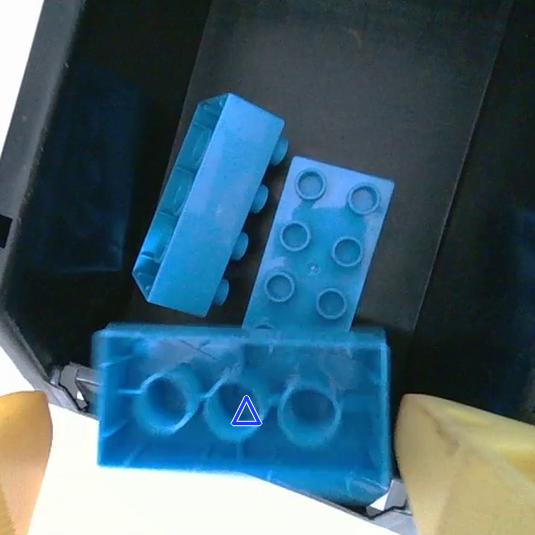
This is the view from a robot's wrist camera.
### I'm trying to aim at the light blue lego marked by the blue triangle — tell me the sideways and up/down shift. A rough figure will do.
4 millimetres right and 5 millimetres up

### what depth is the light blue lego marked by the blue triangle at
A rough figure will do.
89 millimetres

